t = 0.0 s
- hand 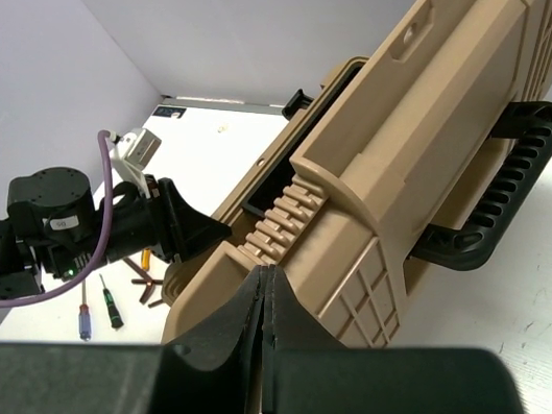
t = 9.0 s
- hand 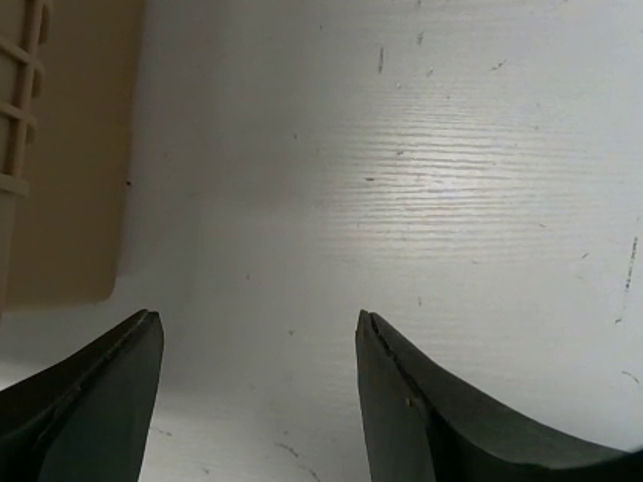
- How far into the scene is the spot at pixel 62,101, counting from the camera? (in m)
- roughly 0.286 metres
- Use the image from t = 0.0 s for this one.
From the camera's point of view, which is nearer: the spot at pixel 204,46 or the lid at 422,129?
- the lid at 422,129
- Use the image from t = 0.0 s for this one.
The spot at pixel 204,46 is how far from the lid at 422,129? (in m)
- roughly 0.739 metres
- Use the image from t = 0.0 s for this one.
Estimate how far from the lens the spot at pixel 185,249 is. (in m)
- roughly 0.485 metres
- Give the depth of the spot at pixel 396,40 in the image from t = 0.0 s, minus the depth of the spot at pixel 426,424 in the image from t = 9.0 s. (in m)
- 0.160 metres
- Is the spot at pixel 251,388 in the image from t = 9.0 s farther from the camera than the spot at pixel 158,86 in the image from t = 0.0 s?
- nope
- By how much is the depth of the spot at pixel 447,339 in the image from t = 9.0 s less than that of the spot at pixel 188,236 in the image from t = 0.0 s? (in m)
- 0.155 metres
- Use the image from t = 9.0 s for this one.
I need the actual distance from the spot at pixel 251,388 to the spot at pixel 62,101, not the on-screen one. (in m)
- roughly 0.187 metres
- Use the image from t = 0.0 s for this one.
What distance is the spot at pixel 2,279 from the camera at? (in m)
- roughly 0.378 metres
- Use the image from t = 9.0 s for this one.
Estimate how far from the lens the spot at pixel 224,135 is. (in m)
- roughly 0.366 metres
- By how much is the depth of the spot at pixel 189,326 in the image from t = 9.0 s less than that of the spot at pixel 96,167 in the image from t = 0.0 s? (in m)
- 0.677 metres
